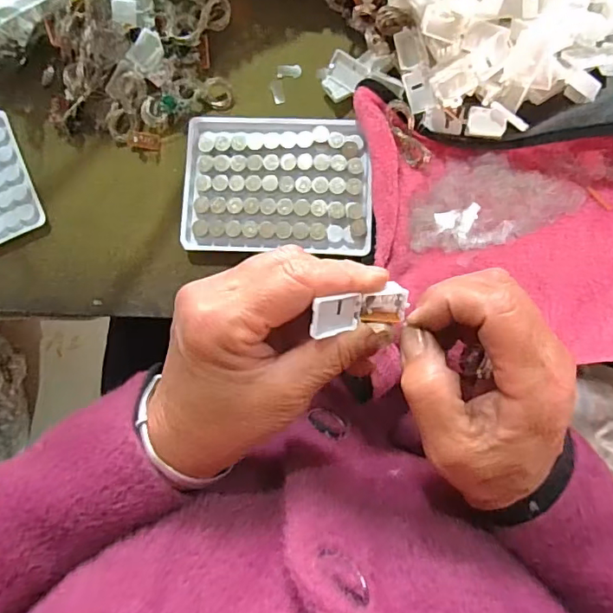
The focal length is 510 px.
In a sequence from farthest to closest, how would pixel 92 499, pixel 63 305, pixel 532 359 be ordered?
pixel 63 305 > pixel 92 499 > pixel 532 359

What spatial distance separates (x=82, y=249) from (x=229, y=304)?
0.661 ft

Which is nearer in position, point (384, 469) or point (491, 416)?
point (491, 416)

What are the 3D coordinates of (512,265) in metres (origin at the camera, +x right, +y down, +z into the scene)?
(0.137, -0.028, 0.331)

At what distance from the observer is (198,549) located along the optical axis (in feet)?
0.771

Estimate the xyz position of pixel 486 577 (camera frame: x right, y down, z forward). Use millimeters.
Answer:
(81, 120, 237)

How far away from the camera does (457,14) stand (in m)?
0.299

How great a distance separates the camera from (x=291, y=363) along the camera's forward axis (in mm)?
241

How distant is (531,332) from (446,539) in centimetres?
11.2

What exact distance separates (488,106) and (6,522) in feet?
1.137

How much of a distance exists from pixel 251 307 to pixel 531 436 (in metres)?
0.136

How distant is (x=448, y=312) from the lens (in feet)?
0.779

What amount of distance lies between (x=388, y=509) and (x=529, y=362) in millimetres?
113

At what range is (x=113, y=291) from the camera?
14.67 inches

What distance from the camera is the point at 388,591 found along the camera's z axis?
0.229 m

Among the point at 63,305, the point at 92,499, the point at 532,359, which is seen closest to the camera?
the point at 532,359

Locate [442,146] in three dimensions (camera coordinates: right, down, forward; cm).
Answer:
(9.3, -11.0, 33.8)

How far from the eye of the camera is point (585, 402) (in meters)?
0.954

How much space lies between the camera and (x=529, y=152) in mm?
333

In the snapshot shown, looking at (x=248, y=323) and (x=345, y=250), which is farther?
(x=345, y=250)

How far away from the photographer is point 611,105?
0.298 meters

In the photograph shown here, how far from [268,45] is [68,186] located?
180 mm
